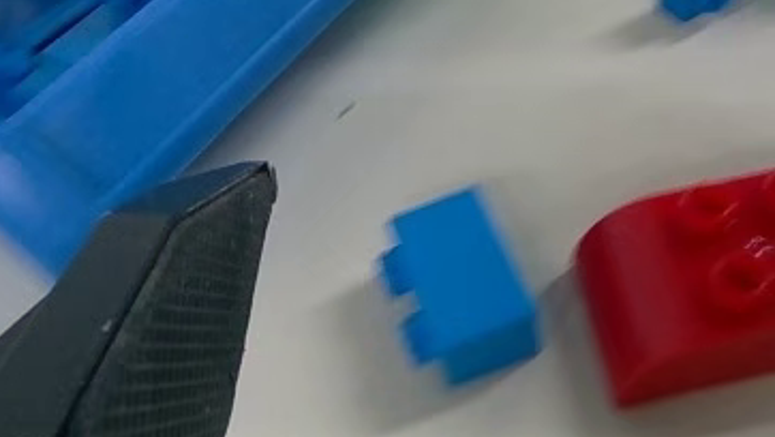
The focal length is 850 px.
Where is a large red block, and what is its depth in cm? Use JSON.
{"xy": [737, 273], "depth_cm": 14.2}
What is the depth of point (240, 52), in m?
0.18
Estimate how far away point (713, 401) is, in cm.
14.4
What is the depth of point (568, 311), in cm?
16.1
